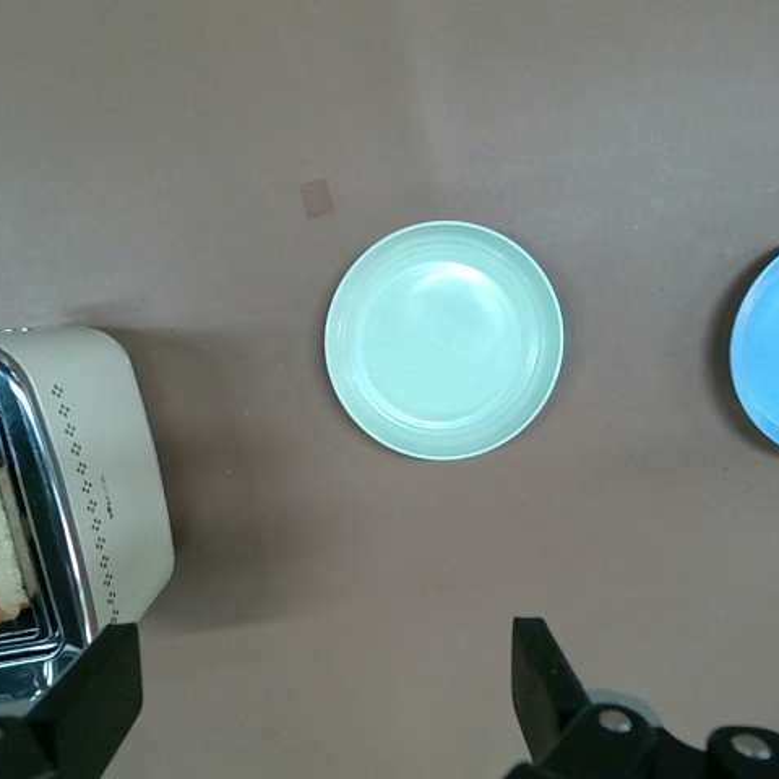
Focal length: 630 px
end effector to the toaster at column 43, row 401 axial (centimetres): 22.6
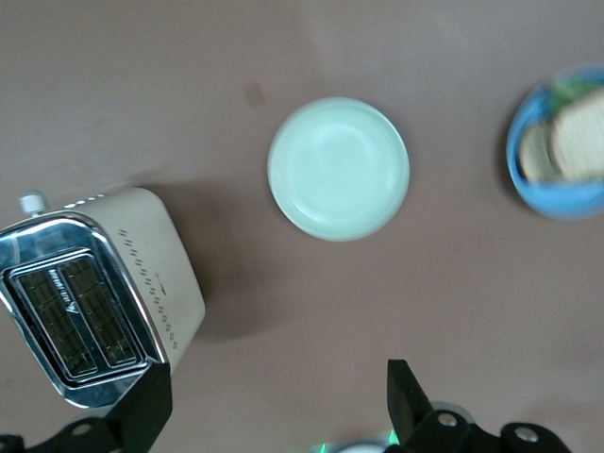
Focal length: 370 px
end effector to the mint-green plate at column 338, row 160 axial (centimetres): 38.5
